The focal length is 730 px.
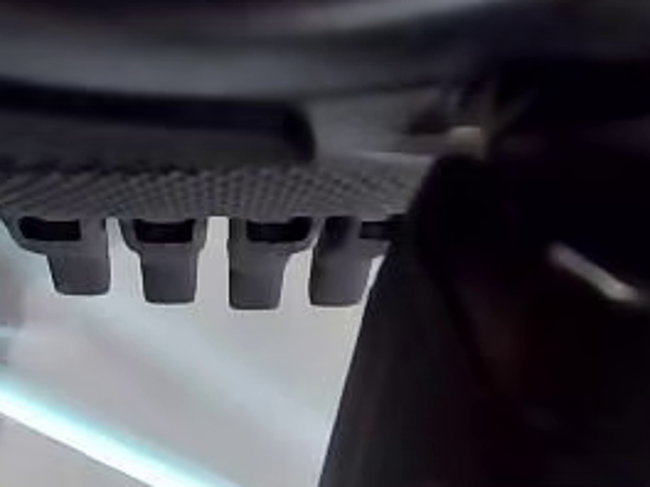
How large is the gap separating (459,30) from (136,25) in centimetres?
2.1

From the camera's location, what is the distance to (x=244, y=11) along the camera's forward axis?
5.2 cm

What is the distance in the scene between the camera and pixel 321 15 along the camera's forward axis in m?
0.052

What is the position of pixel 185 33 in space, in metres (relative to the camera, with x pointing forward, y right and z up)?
(0.052, -0.009, 0.014)

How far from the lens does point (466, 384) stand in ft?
0.174

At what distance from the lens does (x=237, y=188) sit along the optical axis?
7.3 cm

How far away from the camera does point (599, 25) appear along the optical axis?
0.054 m

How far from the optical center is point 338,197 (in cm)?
7.6

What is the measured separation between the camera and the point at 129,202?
0.078 meters

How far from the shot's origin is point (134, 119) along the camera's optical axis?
5.9cm

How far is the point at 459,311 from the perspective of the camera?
55mm

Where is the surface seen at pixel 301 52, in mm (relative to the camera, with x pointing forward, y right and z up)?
(54, -2, 12)

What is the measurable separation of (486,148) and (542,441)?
0.072 ft

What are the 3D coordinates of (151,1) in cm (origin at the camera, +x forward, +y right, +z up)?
(5.1, -1.1, 1.5)
